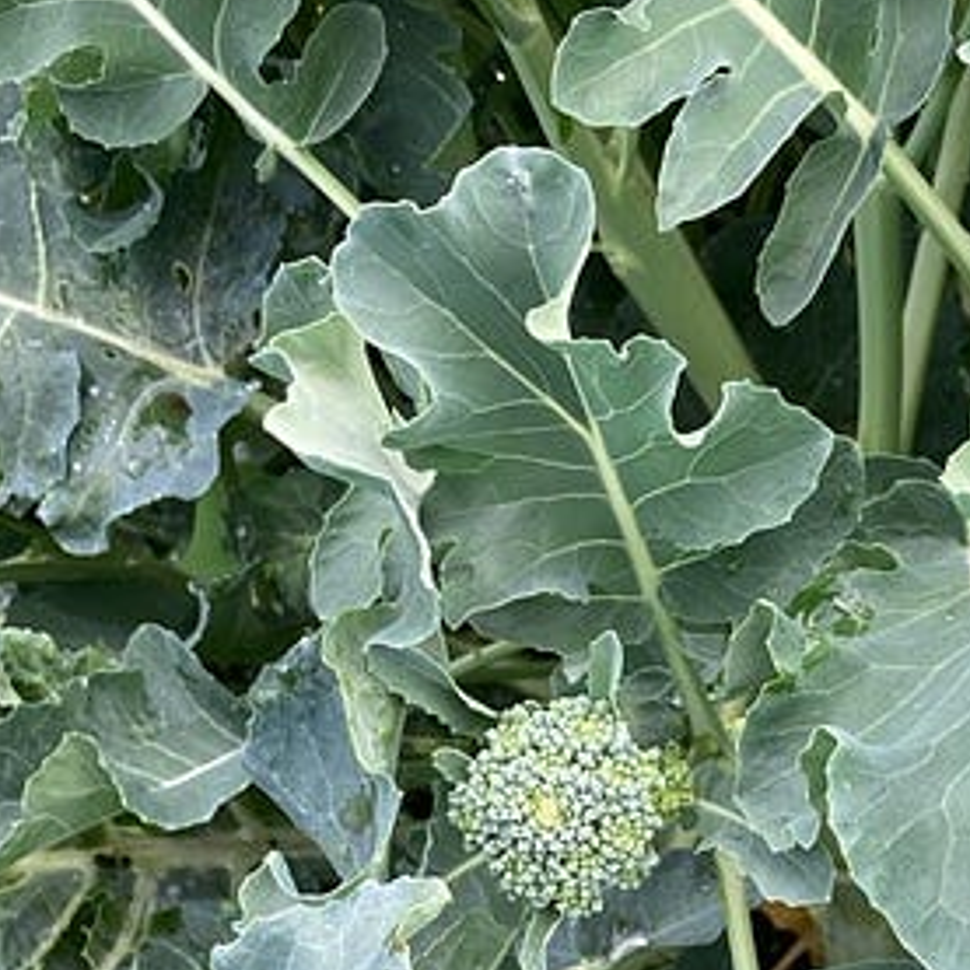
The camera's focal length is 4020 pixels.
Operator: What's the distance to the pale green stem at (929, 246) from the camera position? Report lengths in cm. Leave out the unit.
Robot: 95.3
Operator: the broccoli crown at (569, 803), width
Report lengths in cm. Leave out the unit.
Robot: 5.0
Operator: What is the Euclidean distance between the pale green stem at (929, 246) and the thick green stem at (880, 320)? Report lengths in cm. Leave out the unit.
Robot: 2.5
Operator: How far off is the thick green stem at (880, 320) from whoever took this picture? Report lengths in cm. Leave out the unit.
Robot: 94.2
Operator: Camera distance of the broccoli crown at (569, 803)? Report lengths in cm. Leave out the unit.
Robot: 83.5
